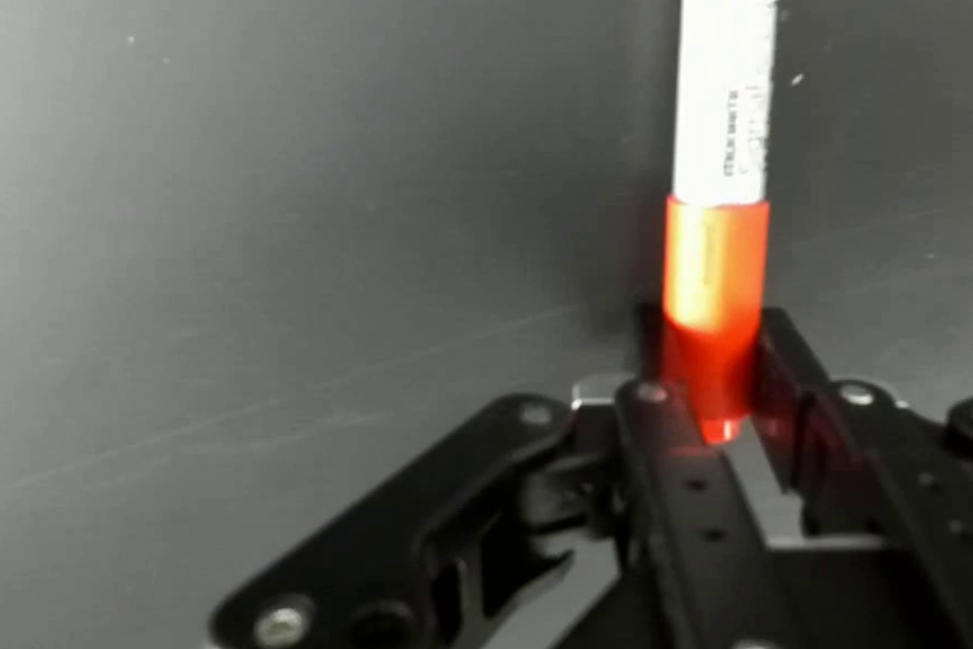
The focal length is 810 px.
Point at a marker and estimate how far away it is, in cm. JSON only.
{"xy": [717, 210], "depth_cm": 14.9}
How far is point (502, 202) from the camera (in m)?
0.162
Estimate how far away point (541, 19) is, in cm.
15.2
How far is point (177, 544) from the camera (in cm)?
17.7
